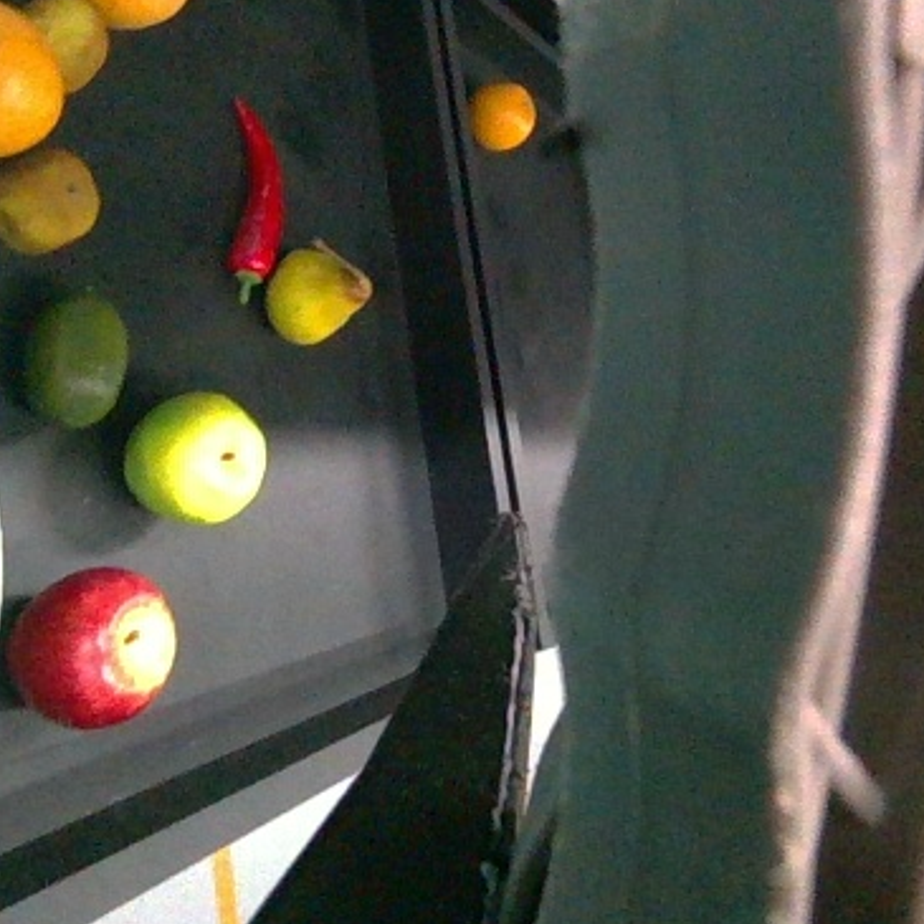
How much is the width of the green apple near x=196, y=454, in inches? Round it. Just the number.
3
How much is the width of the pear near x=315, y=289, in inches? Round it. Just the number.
3
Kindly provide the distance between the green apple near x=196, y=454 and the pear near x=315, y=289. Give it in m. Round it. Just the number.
0.19
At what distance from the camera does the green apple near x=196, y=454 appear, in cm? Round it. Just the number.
57
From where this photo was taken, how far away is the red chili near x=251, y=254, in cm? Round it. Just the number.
72
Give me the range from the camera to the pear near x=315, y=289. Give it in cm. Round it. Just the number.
73
